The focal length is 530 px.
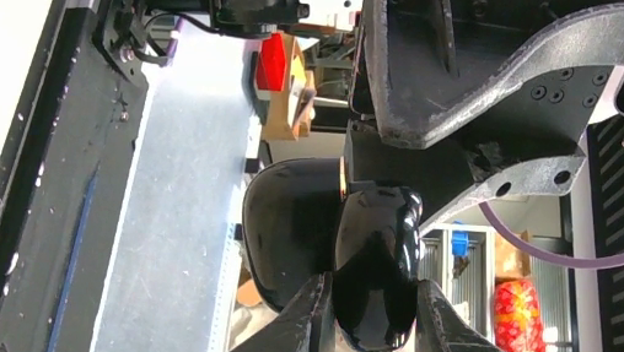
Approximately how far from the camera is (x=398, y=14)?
18.0 centimetres

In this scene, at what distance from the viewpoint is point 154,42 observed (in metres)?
0.537

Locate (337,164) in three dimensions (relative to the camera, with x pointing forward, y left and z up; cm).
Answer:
(14.8, -0.7, 0.3)

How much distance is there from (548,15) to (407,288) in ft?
0.376

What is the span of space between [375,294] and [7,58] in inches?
12.94

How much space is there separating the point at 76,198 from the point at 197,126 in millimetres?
285

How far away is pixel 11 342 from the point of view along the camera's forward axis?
0.367 meters

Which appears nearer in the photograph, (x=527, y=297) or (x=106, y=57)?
(x=106, y=57)

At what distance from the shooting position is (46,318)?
402 mm

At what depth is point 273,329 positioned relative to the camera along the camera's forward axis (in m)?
0.104

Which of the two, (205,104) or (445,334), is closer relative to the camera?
(445,334)

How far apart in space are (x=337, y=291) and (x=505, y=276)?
4.104 meters

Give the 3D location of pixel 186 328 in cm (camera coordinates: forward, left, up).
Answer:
(69.3, 16.1, -19.8)

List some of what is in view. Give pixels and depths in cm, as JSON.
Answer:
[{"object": "charging case", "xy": [377, 281], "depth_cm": 12.6}]

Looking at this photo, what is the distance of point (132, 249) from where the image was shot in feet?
1.742

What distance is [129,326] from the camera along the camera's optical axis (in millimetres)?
531

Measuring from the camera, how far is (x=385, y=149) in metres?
0.192
